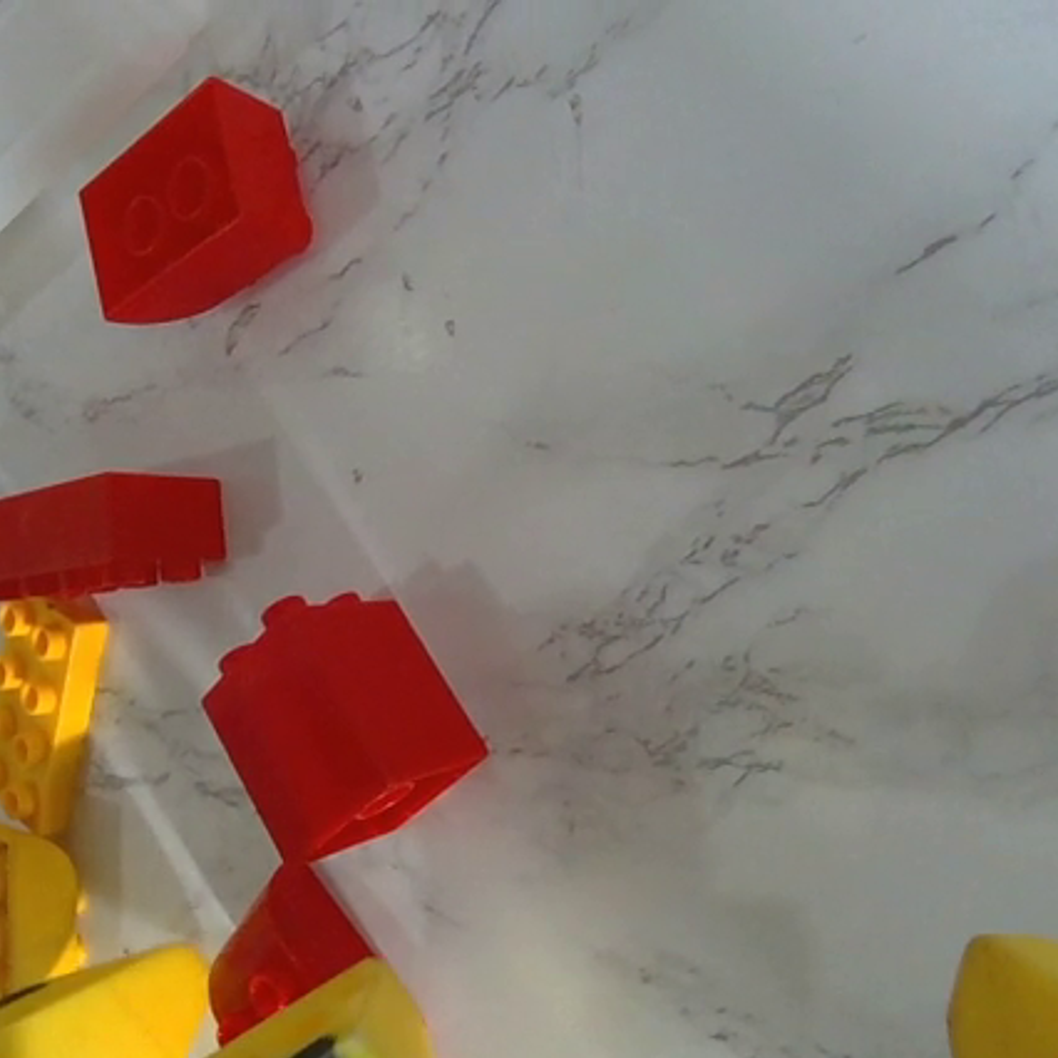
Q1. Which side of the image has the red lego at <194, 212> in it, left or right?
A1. left

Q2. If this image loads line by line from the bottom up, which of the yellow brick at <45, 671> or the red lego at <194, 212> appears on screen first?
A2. the yellow brick

